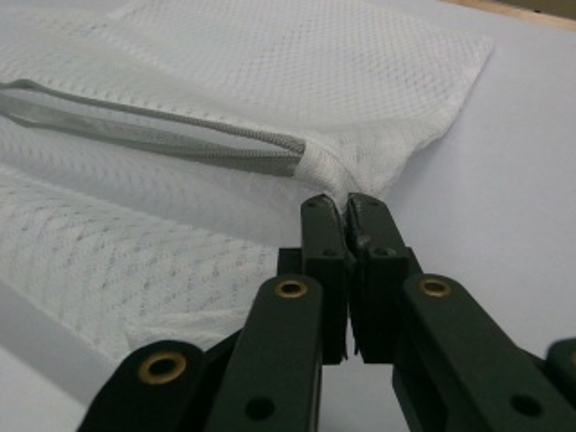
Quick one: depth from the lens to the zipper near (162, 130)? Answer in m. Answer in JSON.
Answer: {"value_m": 0.197}
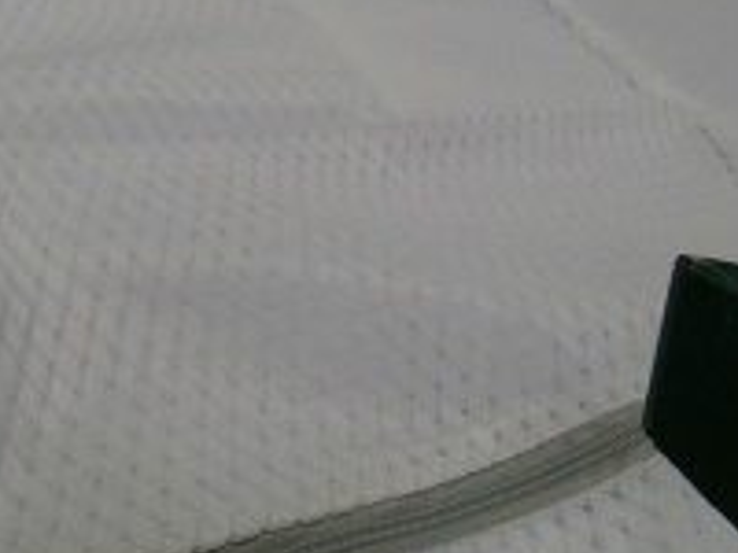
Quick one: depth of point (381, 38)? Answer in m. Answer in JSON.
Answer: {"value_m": 0.306}
